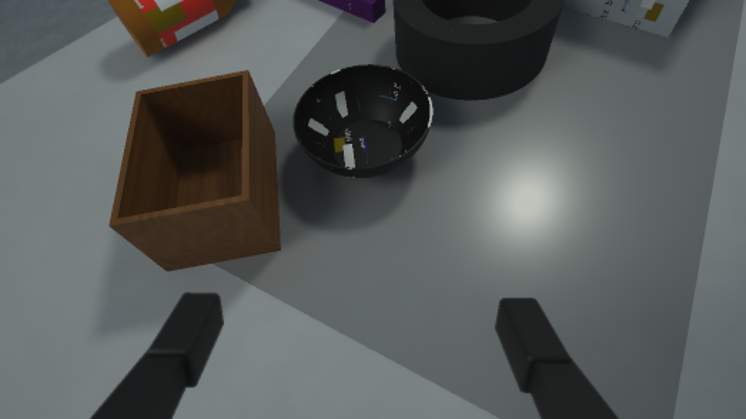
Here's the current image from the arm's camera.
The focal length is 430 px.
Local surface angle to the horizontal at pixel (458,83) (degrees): 90 deg
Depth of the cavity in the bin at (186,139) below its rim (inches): 2.1 inches
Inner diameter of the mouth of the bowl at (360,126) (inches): 3.3 inches
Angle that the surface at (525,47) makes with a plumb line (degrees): 0 deg
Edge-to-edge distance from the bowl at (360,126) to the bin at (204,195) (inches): 0.8 inches
